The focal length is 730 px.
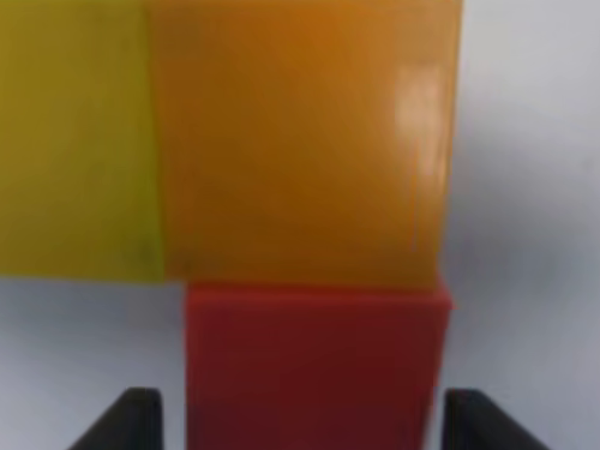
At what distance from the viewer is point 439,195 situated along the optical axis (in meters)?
0.11

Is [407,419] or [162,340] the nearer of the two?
[407,419]

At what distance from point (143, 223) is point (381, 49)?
1.76 inches

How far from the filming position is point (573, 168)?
145mm

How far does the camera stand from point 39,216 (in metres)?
0.12

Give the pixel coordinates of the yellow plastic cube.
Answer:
[22, 131]

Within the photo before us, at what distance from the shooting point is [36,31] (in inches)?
4.11

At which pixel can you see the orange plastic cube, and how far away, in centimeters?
(304, 137), 10.8 centimeters

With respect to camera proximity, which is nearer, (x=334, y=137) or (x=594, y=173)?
(x=334, y=137)

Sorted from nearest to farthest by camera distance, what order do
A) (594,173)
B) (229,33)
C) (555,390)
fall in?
1. (229,33)
2. (594,173)
3. (555,390)

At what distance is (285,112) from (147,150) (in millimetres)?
22

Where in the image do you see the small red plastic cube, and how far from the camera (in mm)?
(313, 391), 120 mm

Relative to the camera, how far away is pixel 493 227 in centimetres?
15.0

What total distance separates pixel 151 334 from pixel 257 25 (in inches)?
3.29

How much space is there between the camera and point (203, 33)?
0.10 meters

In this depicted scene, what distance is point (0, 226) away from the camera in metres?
0.12

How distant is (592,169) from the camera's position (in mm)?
145

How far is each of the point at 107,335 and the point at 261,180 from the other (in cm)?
7.1

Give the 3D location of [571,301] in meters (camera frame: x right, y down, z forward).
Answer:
(0.058, 0.016, 0.157)

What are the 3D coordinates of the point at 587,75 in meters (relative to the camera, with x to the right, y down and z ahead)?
(0.053, -0.028, 0.137)
